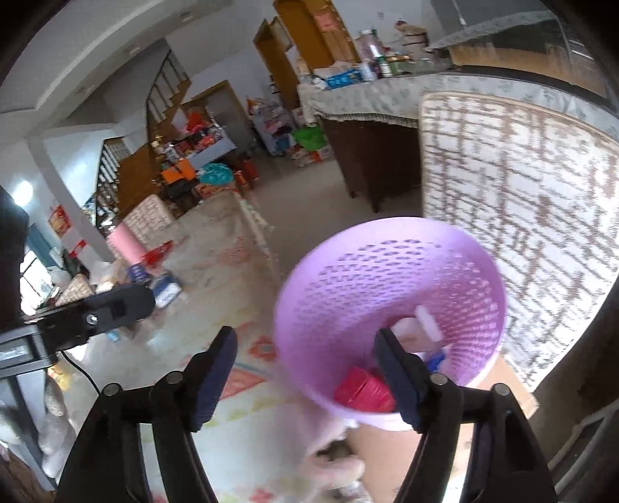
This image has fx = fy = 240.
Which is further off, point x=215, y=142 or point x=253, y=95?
Point x=253, y=95.
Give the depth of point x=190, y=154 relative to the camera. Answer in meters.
2.55 m.
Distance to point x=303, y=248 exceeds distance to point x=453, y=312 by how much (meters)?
1.36 m.
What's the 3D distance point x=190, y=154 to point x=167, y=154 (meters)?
0.32 m.
